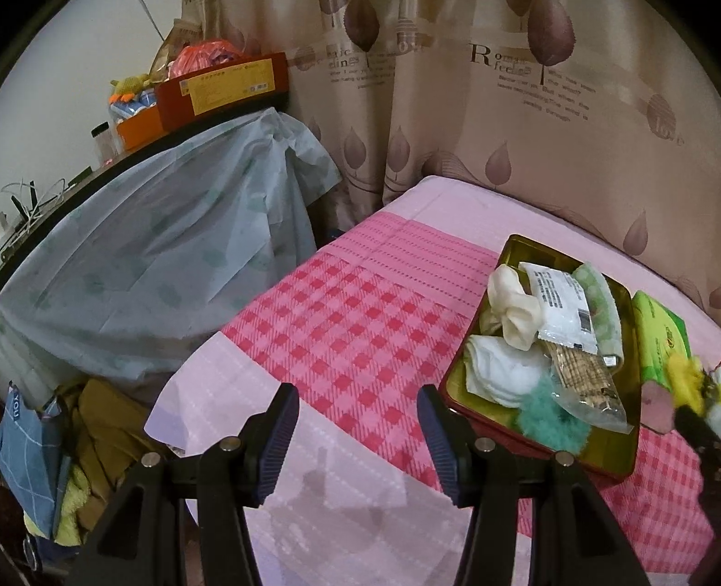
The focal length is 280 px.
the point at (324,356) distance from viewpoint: 24.6 centimetres
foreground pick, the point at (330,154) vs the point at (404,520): The point at (404,520)
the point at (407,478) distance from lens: 16.6 centimetres
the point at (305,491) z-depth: 16.2 centimetres
